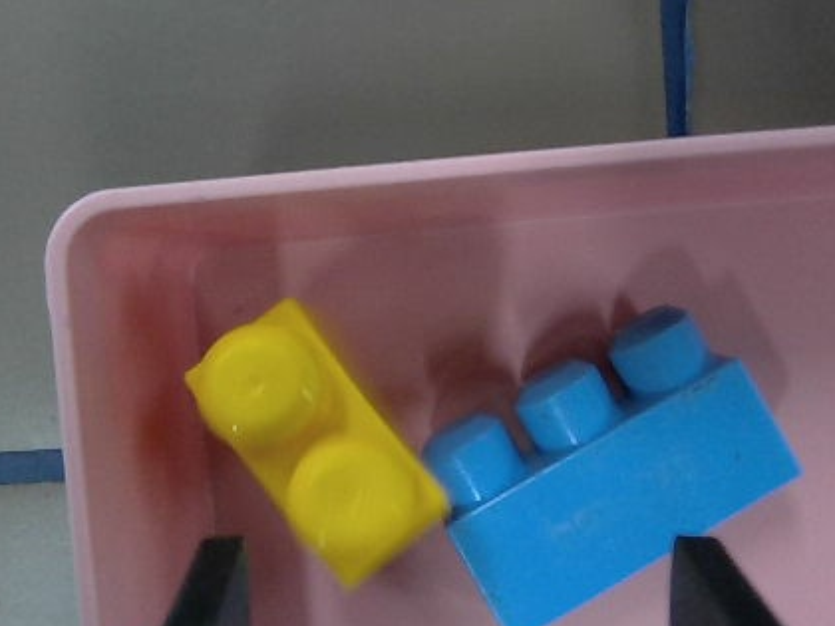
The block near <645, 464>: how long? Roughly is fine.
Roughly 9 centimeters.
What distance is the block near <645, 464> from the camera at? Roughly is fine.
26 centimeters from the camera.
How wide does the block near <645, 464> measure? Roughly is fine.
Approximately 6 centimeters.
